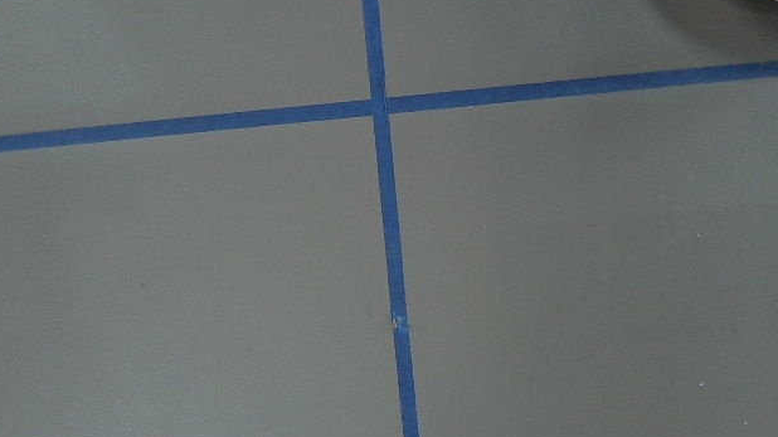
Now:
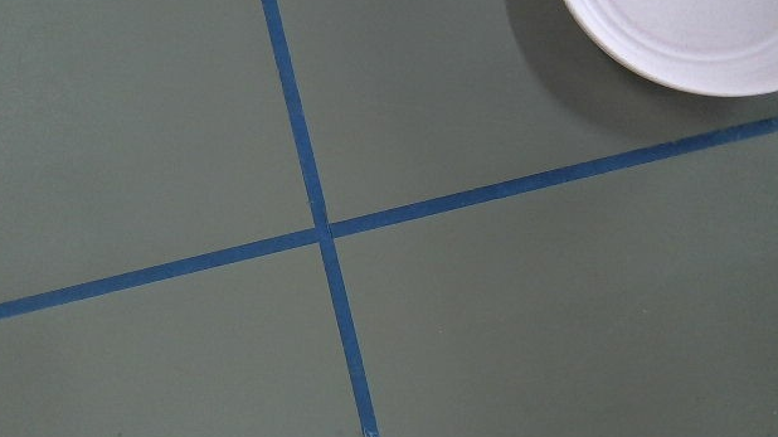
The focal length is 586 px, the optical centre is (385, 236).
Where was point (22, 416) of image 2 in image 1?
[43, 252]
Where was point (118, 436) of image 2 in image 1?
[142, 286]
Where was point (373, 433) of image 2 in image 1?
[401, 319]
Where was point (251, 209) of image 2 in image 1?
[306, 70]
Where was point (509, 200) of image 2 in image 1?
[579, 100]
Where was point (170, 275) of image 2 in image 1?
[212, 128]
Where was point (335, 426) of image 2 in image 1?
[364, 306]
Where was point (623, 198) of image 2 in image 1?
[699, 115]
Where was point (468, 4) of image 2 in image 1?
out of view
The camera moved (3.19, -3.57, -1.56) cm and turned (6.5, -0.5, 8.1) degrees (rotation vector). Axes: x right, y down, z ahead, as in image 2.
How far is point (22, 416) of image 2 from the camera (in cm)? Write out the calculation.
In image 1: (43, 252)
Lens distortion: small
Without the rotation = (43, 252) rotated by (-6.5, 0.5, -8.1) degrees = (55, 367)
Disparity in y = 367 − 416 = -49 px
Pixels from centre = 367 − 236 = 131 px
Depth = (focal length × move down − pixels from centre × move ahead) / disparity = (586 × (-3.57) − 131 × (-1.56)) / (-49) = (-2092.02 − (-204.36)) / (-49) = -1887.66 / (-49) = 38.5 cm
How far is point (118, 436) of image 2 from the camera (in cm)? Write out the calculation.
In image 1: (142, 286)
Lens distortion: small
Without the rotation = (142, 286) rotated by (-6.5, 0.5, -8.1) degrees = (158, 388)
Disparity in y = 388 − 436 = -48 px
Pixels from centre = 388 − 236 = 152 px
Depth = (focal length × move down − pixels from centre × move ahead) / disparity = (586 × (-3.57) − 152 × (-1.56)) / (-48) = (-2092.02 − (-237.12)) / (-48) = -1854.9 / (-48) = 38.6 cm
